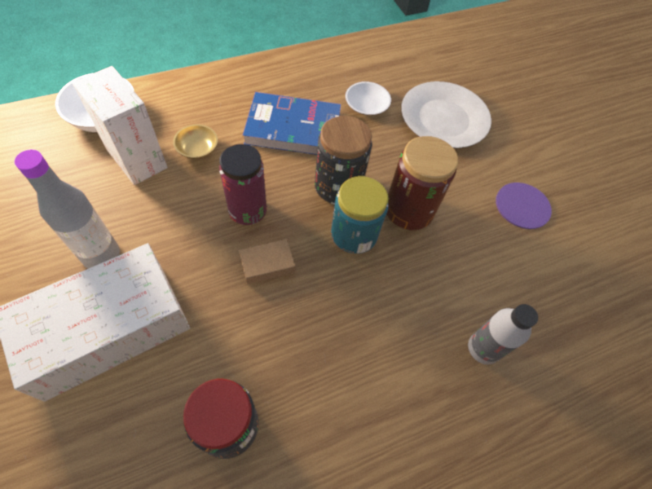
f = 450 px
i need the depth for the bottle located at (503,333)
No need to be exact. Answer: 23 inches
Could you check if the jar located at (341,154) is closer to the camera than 13 inches? Answer: no
For the spot at (81,117) and the box located at (266,261), whose distance to the camera is larger? Answer: the spot at (81,117)
What's the range from the camera to the spot at (262,212)? No need to be exact. Answer: 30 inches
